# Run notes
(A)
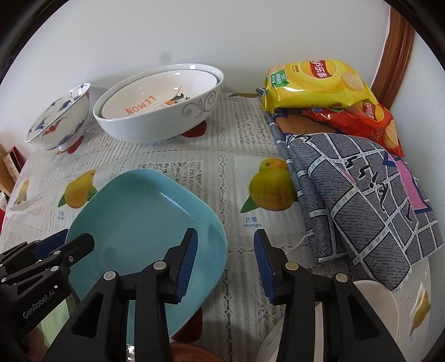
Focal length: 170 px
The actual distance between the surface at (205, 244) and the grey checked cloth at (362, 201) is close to 136 mm.
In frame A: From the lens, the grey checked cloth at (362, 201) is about 104 mm away.
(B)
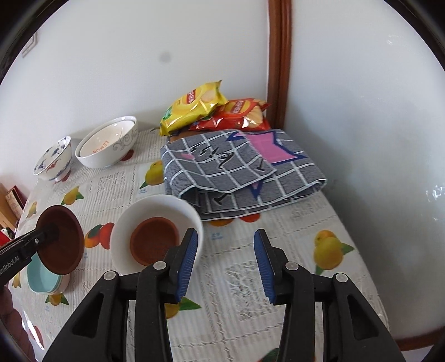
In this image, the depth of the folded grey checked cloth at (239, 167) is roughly 300 mm.
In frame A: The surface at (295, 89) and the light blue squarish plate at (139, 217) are 259 mm apart.
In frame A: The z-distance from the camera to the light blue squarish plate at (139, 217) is 154 mm.
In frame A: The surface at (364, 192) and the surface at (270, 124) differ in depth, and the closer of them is the surface at (364, 192).
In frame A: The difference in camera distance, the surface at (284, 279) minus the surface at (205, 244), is -73 mm.
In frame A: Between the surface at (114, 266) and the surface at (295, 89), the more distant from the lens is the surface at (295, 89).
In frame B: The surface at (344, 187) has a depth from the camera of 366 mm.
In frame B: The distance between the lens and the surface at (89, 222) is 260 mm.
